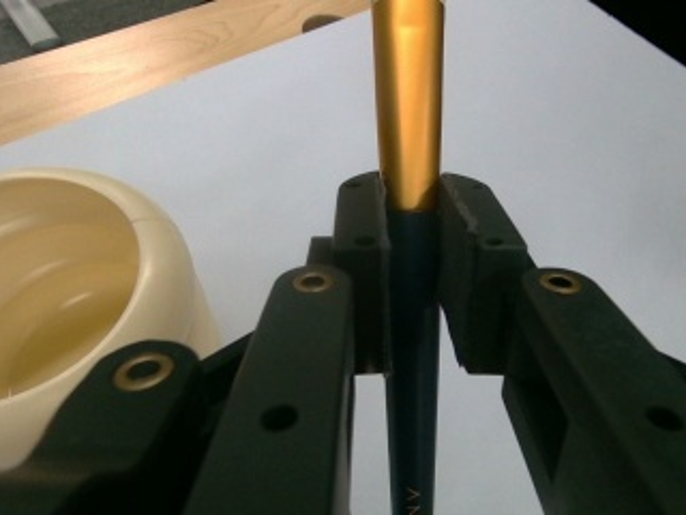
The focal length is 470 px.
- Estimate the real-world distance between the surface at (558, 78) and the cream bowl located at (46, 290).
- 40 centimeters
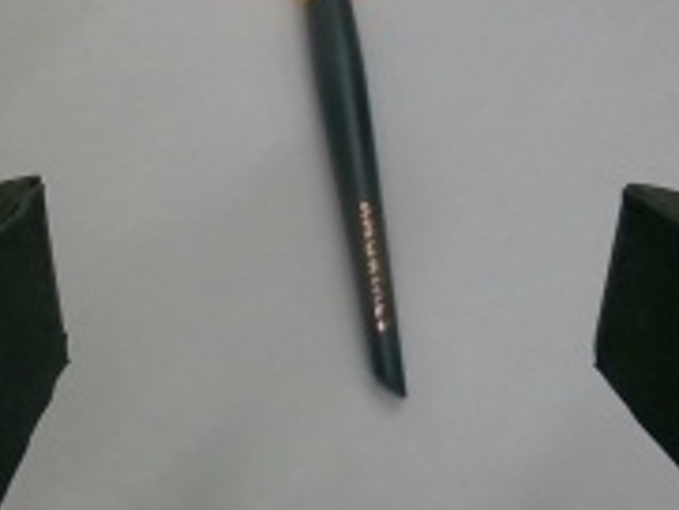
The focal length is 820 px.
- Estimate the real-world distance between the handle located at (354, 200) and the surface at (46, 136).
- 8 centimeters
